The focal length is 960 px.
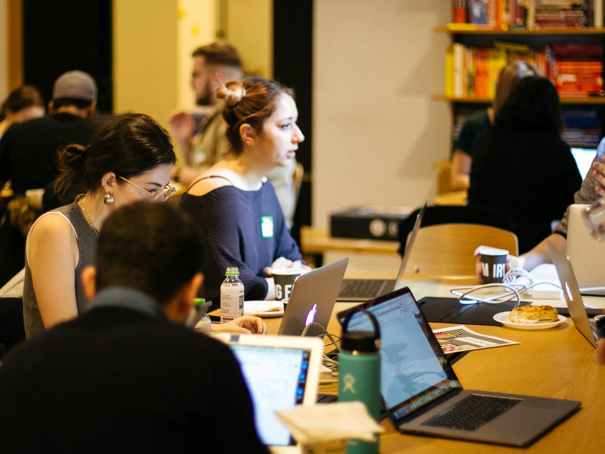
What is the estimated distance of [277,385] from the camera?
5.47 ft

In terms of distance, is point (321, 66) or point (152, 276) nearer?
point (152, 276)

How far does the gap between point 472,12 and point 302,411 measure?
16.4 ft

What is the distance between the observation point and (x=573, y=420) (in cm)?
189

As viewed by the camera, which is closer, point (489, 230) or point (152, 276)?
point (152, 276)

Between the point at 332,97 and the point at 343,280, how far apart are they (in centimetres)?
374

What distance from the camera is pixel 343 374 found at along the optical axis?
1660 millimetres

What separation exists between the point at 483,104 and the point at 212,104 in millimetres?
1882

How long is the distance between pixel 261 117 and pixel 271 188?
11.6 inches

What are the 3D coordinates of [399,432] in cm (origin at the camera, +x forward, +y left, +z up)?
(178, -18, -38)

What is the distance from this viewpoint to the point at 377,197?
656 cm

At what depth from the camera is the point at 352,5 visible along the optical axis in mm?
6406

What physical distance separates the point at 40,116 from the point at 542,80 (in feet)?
8.67

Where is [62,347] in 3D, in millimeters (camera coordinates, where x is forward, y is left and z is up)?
(1239, 311, -156)

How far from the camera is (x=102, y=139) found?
2.47 metres

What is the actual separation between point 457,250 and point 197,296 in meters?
1.33

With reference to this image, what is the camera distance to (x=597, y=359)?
1.88m

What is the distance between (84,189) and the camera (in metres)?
2.55

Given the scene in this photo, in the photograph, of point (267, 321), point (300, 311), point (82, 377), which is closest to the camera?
point (82, 377)

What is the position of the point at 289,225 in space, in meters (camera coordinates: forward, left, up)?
(5.20, 0.07, 0.01)

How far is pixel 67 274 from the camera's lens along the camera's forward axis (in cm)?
232

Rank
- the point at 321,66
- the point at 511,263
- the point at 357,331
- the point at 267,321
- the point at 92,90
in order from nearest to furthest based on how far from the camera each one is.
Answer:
the point at 357,331
the point at 267,321
the point at 511,263
the point at 92,90
the point at 321,66

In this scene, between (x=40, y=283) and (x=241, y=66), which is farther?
(x=241, y=66)
